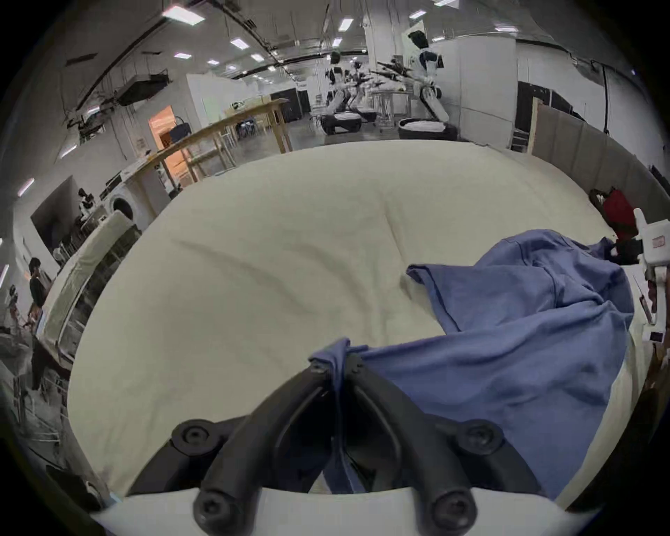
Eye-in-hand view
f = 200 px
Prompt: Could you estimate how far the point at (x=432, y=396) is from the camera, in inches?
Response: Roughly 4.7 in.

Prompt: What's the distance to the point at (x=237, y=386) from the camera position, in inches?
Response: The camera is 6.7 in from the point at (x=237, y=386).

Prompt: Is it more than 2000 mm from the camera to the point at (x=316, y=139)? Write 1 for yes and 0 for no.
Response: 1

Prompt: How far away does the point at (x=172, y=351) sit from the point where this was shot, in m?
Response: 0.204 m or so.

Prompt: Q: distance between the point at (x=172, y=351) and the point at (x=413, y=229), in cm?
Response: About 41.1 cm.

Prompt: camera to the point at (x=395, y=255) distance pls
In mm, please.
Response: Approximately 265 mm.

